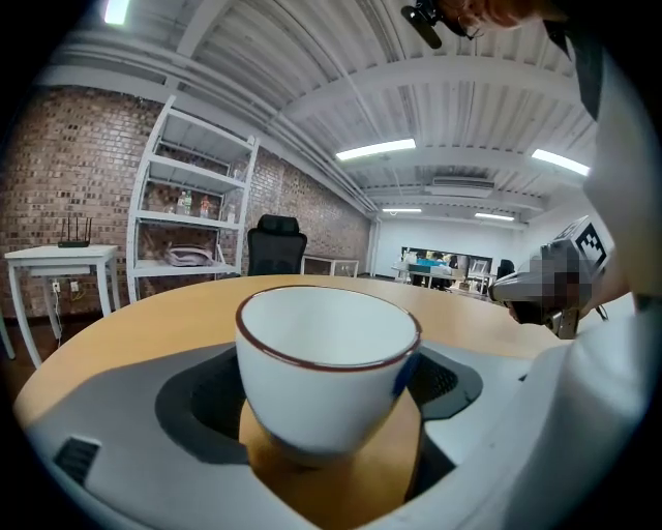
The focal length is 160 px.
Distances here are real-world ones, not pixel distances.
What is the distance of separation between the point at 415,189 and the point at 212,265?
14.896 feet

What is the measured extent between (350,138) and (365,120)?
52.7 centimetres

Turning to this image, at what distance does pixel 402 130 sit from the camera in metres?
1.939

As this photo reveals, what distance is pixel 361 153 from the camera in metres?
1.994

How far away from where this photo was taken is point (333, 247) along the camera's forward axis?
4031 millimetres

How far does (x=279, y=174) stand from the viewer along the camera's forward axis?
7.616 ft

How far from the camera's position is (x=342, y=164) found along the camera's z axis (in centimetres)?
306.4

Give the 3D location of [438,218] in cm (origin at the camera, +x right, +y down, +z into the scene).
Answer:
(347.8, -142.2, 434.7)

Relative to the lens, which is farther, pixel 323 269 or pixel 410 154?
pixel 323 269

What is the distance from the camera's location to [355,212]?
4.916m

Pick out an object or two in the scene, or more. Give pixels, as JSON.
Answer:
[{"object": "cup", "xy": [325, 361]}]

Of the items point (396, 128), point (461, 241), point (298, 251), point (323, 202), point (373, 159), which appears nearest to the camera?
point (298, 251)

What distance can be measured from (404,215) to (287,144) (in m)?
4.158

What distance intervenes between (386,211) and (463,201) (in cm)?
249.0

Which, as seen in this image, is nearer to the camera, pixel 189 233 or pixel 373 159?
pixel 189 233

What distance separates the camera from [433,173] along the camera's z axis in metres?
2.913

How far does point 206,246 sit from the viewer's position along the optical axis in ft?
5.213

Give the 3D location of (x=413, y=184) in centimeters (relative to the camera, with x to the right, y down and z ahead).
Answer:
(227.0, -213.4, 370.4)
